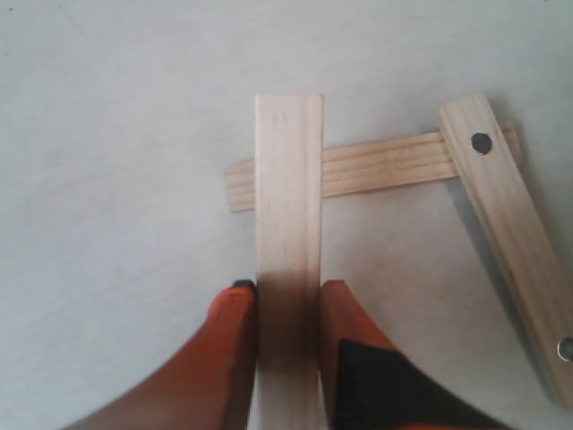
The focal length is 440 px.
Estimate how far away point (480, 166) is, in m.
0.161
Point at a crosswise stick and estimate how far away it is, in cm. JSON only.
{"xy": [289, 120], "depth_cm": 10.5}
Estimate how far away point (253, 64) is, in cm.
17.7
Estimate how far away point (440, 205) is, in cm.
16.4
